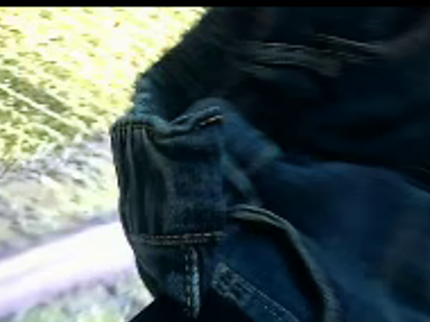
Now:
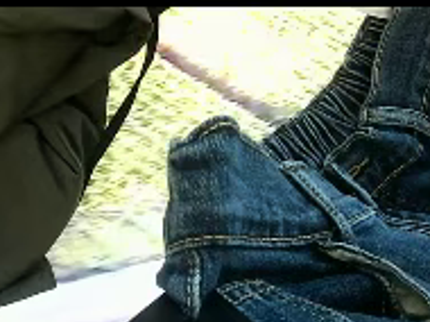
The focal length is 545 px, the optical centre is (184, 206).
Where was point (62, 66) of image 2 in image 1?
out of view
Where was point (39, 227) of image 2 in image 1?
out of view
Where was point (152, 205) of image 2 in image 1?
out of view
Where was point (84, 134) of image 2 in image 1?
out of view
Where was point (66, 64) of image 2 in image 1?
out of view
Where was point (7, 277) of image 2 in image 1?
out of view
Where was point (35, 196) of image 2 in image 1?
out of view
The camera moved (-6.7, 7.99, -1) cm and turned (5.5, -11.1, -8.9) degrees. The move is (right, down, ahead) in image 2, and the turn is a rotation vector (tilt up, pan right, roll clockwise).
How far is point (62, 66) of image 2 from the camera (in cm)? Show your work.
Same point in image 1: out of view, so can't triangulate
Depth: about 30.9 cm
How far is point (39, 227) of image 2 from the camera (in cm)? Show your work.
Same point in image 1: out of view, so can't triangulate
Depth: about 32.8 cm
